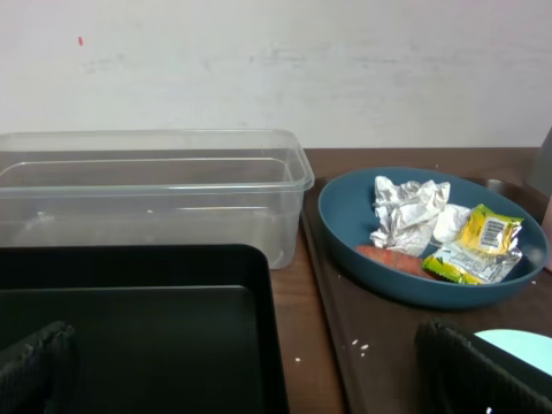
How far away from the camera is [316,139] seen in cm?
62.3

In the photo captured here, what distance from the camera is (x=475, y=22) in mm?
556

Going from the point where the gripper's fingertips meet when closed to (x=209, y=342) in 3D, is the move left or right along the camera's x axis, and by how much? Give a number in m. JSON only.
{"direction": "left", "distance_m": 0.043}

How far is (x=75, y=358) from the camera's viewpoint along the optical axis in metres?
0.094

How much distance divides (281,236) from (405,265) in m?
0.112

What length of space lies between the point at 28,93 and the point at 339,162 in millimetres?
481

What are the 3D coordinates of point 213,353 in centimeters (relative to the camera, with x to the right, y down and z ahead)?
(-4.7, 11.0, 27.6)

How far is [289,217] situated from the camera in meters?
0.334

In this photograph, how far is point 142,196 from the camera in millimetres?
296

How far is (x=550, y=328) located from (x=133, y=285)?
1.152 feet

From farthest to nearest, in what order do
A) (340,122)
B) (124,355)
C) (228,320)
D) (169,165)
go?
(340,122) > (169,165) > (228,320) > (124,355)

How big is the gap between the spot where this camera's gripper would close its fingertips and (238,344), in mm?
204

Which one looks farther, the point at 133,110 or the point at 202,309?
the point at 133,110

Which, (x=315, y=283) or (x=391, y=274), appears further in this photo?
(x=315, y=283)

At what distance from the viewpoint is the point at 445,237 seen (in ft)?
1.279

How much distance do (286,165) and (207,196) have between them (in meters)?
0.123

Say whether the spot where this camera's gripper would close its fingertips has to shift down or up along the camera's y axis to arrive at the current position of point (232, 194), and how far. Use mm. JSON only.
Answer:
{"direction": "up", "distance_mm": 44}

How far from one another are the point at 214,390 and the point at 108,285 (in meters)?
0.143

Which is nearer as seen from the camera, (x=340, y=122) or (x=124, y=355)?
(x=124, y=355)

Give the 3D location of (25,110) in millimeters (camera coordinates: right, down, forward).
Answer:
(-383, -147, 538)

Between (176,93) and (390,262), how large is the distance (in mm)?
399

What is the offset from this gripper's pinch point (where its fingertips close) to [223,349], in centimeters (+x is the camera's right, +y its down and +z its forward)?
(-3.1, 7.4, 18.5)

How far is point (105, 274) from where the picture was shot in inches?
12.72

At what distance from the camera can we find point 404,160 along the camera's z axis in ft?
1.970

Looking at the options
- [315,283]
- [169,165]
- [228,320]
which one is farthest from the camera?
[169,165]

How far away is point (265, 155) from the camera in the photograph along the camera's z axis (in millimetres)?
418

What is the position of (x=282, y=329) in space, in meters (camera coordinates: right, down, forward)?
(0.004, 0.099, 0.302)
